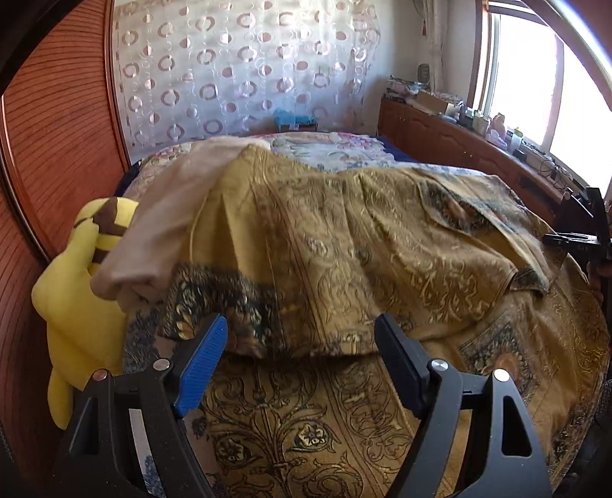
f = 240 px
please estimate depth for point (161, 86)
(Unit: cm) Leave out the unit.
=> 119.6
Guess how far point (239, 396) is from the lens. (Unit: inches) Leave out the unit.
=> 4.6
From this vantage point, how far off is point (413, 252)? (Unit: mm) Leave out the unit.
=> 183
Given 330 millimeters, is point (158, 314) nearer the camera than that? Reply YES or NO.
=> YES
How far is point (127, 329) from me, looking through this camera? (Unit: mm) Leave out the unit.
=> 138
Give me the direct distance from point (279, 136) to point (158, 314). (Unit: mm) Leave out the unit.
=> 1253
